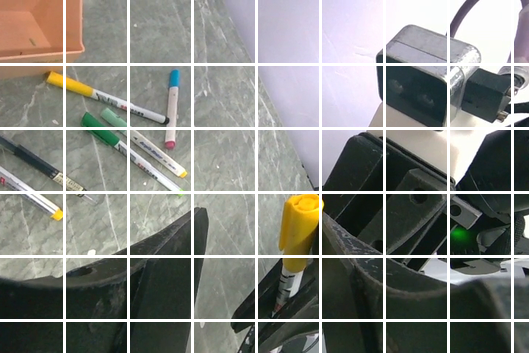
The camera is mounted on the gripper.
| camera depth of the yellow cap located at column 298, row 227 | 4.8 inches |
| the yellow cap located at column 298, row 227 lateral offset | right by 0.7 inches |
